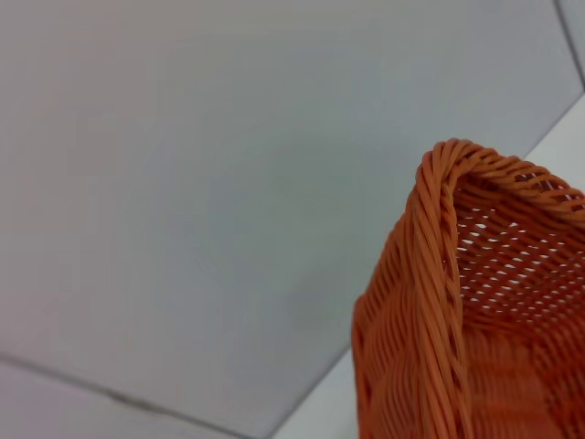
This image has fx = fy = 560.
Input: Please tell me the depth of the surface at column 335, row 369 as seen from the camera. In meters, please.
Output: 0.508 m.
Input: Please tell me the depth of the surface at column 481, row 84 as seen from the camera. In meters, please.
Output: 0.417 m.
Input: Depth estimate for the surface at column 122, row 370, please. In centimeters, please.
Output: 38.1 cm.
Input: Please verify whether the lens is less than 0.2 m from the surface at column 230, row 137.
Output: No.
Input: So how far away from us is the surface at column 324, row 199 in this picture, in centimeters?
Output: 39.9 cm.
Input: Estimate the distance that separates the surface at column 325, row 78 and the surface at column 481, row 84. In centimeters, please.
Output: 14.1 cm.
